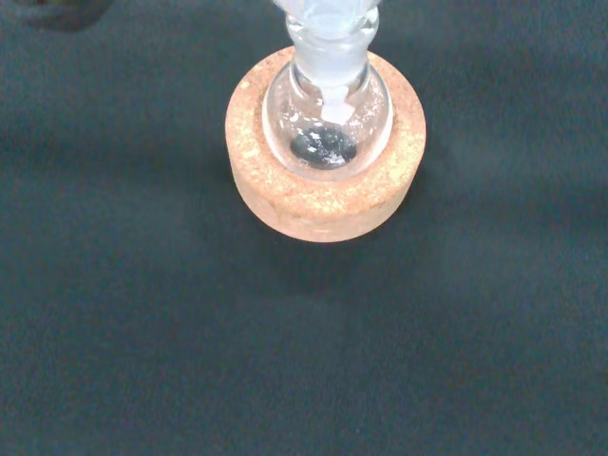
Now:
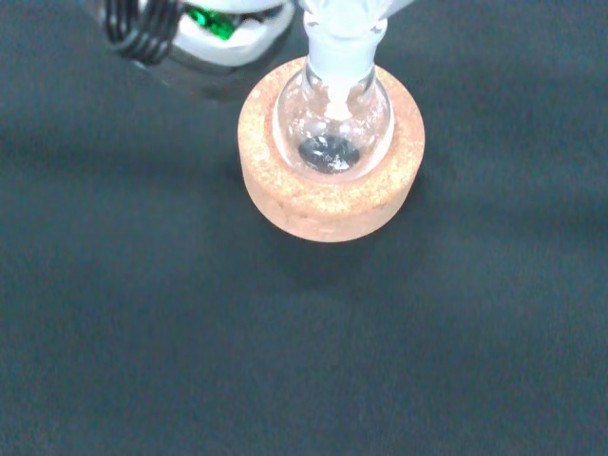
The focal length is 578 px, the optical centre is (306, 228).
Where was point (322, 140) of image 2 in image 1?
[315, 136]
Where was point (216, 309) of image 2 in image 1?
[204, 315]
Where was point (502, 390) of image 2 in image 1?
[507, 399]
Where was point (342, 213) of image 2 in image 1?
[338, 213]
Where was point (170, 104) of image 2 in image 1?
[155, 96]
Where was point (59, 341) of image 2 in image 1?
[38, 351]
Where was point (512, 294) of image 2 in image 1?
[518, 295]
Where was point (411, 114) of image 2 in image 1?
[411, 106]
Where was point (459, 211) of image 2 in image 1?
[462, 207]
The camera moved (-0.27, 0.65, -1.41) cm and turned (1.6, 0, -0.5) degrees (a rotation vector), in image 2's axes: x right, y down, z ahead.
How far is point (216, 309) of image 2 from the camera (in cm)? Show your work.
Match in image 1: (204, 315)
Lens distortion: small
Corrected for the turn = (204, 315) rotated by (-1.6, 0, 0.5) degrees = (203, 331)
Shift in y = 331 - 309 = 22 px
Pixels from centre = 331 - 228 = 103 px
Depth = (focal length * move down - pixels from centre * move ahead) / shift = (578 * 0.65 - 103 * (-1.41)) / 22 = (375.7 - (-145.23)) / 22 = 520.93 / 22 = 23.7 cm
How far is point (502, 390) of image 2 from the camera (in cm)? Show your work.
Match in image 1: (507, 399)
Lens distortion: small
Corrected for the turn = (507, 399) rotated by (-1.6, 0, 0.5) degrees = (507, 418)
Shift in y = 418 - 390 = 28 px
Pixels from centre = 418 - 228 = 190 px
Depth = (focal length * move down - pixels from centre * move ahead) / shift = (578 * 0.65 - 190 * (-1.41)) / 28 = (375.7 - (-267.9)) / 28 = 643.6 / 28 = 23.0 cm
